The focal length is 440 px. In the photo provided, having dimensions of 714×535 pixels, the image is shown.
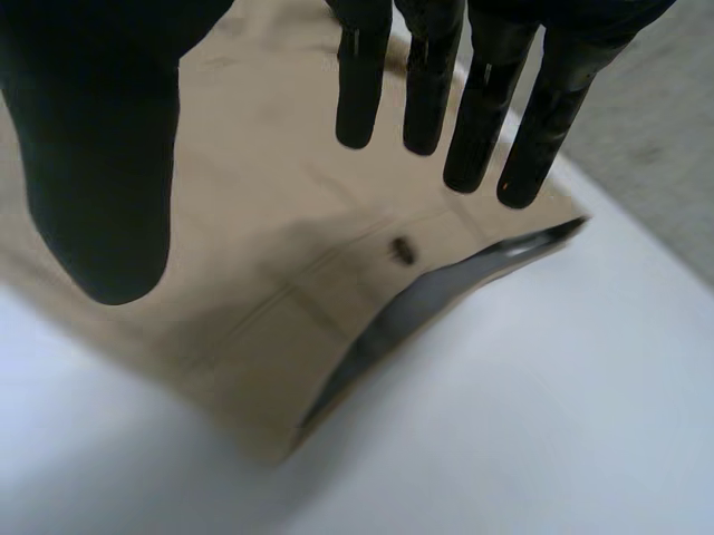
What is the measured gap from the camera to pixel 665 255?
0.56 meters

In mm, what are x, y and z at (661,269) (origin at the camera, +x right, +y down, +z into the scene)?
(369, 6, 522)

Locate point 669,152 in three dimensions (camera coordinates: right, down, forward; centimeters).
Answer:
(40.3, -14.3, 55.4)

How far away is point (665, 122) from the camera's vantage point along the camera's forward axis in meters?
0.55

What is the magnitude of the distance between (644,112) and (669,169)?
82 mm

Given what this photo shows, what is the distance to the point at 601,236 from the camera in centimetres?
50.8

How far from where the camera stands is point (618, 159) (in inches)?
23.42

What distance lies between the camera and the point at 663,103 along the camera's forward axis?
54.8cm

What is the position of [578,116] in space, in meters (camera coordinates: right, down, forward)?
(0.318, -0.208, 0.615)

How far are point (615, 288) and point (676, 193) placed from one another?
8.84 inches

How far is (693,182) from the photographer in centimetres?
54.5

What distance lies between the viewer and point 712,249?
54.7 centimetres

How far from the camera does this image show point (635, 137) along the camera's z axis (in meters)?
0.57

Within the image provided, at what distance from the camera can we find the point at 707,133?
525 millimetres

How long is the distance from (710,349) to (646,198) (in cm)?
22.0
